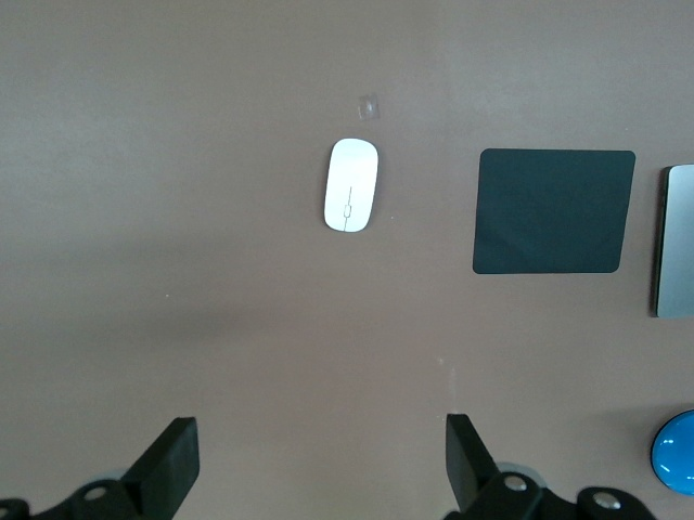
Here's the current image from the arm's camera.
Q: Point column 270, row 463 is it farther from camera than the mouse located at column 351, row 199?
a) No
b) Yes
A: b)
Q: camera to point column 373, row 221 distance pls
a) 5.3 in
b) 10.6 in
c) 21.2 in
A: c)
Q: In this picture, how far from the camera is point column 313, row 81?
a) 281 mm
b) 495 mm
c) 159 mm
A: b)
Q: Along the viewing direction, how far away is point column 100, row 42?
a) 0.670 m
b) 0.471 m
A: b)
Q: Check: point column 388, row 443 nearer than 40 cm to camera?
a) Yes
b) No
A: b)
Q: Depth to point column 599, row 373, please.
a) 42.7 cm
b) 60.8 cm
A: b)
